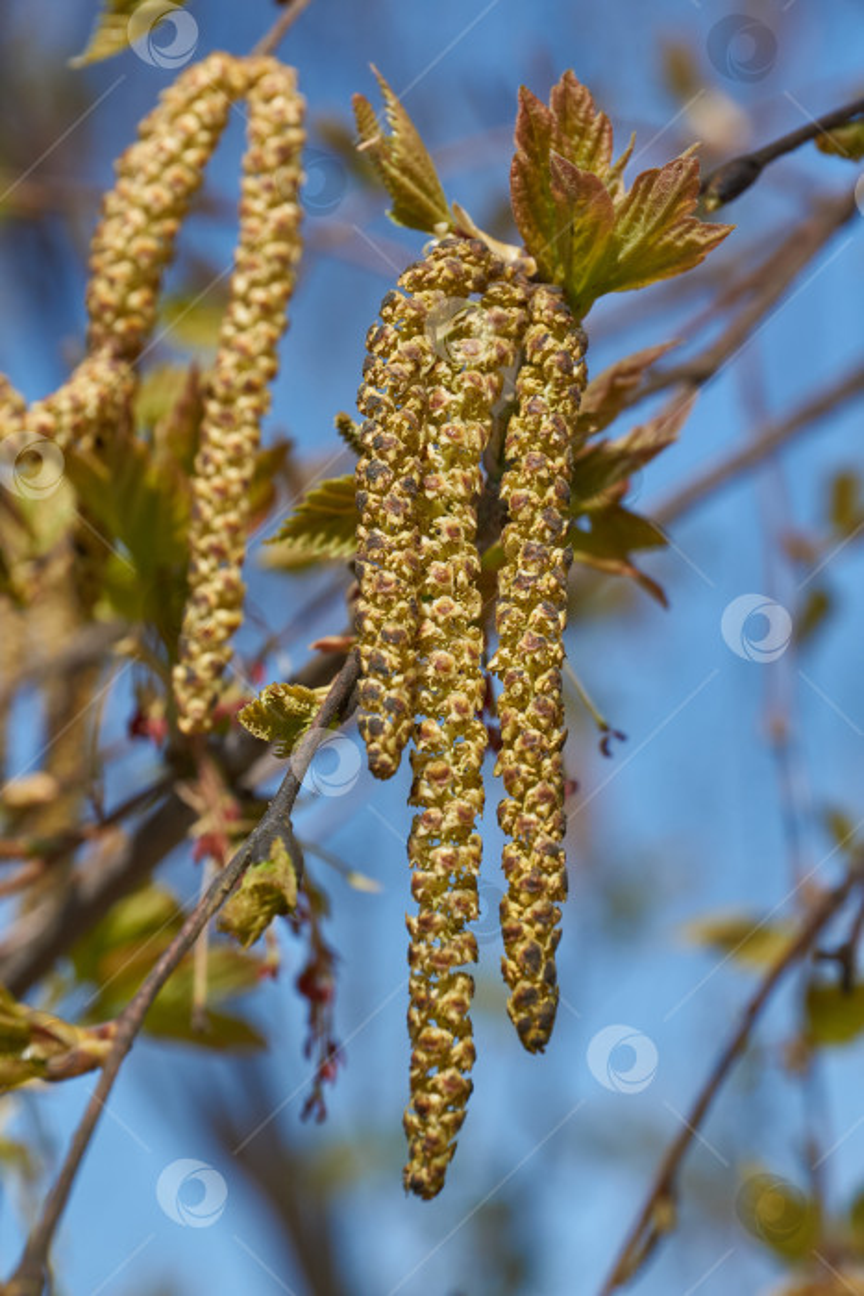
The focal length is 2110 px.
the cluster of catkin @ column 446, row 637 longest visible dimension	7.1 cm
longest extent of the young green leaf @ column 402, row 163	1.5 cm
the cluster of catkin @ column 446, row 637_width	1.5 cm
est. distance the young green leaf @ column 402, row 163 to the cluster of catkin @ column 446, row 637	4.8 cm
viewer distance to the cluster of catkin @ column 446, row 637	15.8 cm
